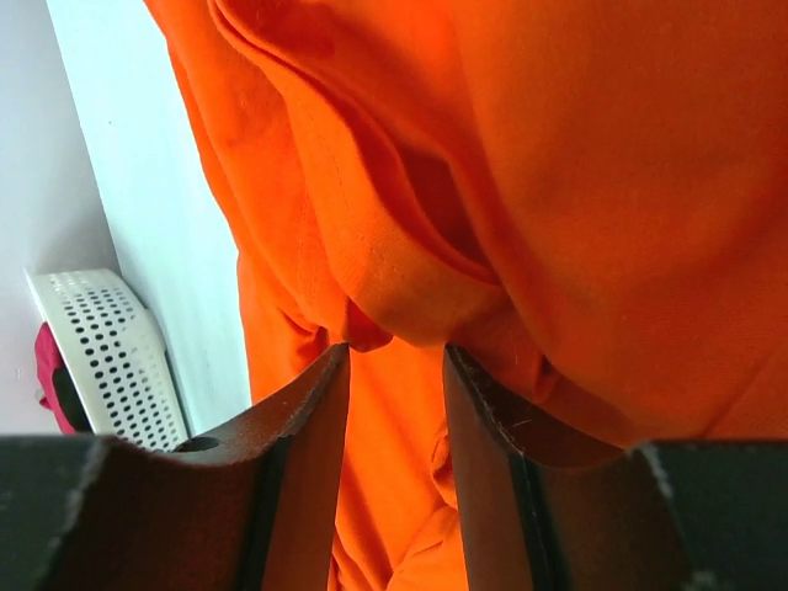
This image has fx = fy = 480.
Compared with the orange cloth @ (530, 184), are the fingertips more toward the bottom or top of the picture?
bottom

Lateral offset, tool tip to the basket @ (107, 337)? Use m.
left by 0.283 metres

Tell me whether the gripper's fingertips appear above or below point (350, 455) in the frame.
above

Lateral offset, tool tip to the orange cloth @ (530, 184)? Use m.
right by 0.028 metres

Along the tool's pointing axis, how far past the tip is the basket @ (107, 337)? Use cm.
roughly 18.2 centimetres

